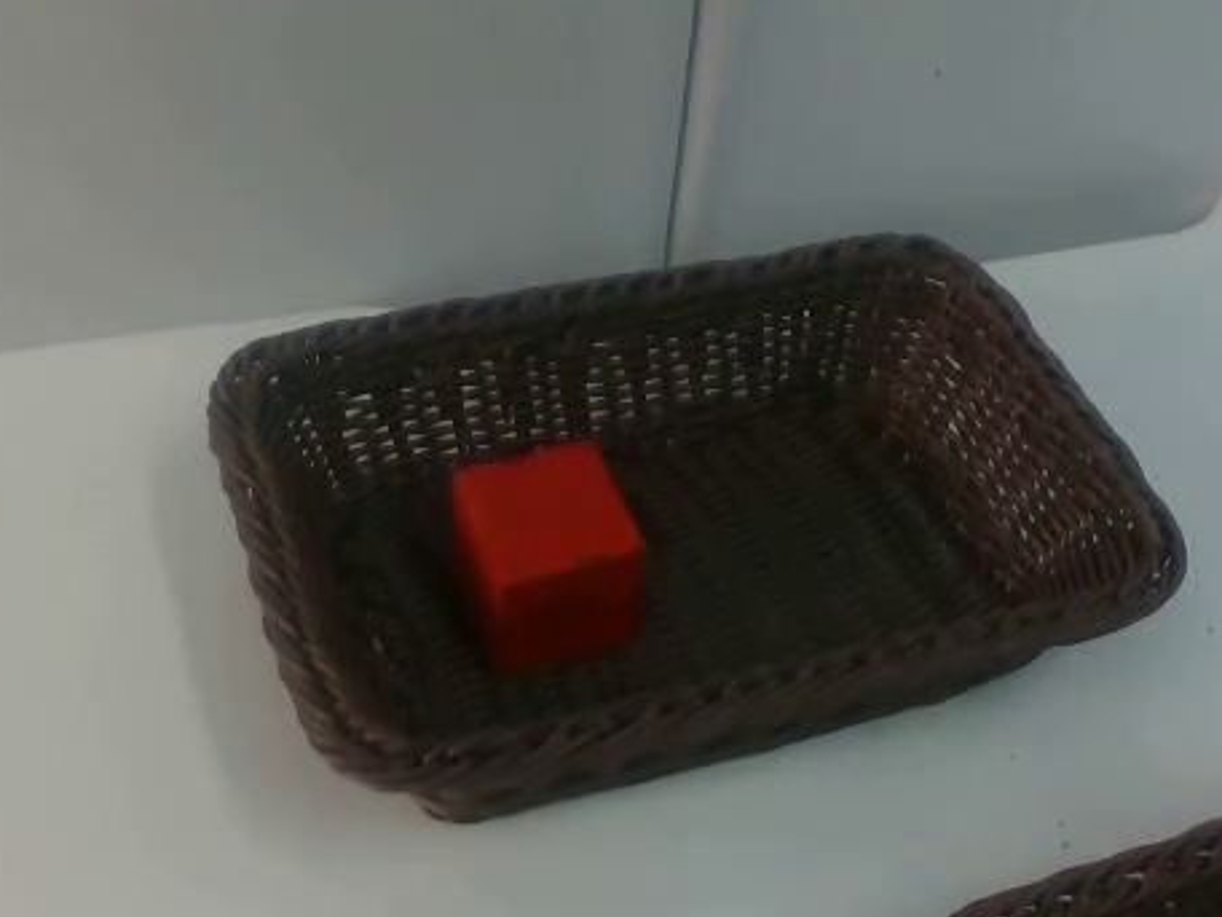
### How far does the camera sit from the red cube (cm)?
51.1 centimetres.

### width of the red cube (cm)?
5.8 centimetres.

